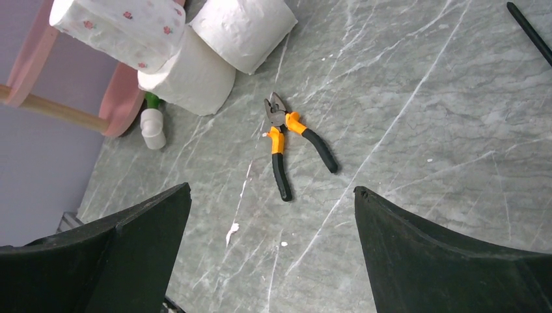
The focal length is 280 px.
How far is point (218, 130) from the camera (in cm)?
43.6
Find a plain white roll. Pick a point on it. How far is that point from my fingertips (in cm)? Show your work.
Where the fingertips would meet: pixel (270, 190), depth ≈ 14.9 cm
Plain white roll: pixel (192, 81), depth ≈ 39.4 cm
Forward = object depth - fingertip depth = 39.4 - 14.9 = 24.5 cm
Right of the fingertips ≈ -11.8 cm
Down from the fingertips ≈ -12.1 cm
Total distance = sqrt(forward^2 + right^2 + down^2) = sqrt(24.5^2 + (-11.8)^2 + (-12.1)^2) = 29.8 cm
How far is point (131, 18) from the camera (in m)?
0.32
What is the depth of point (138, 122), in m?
0.60
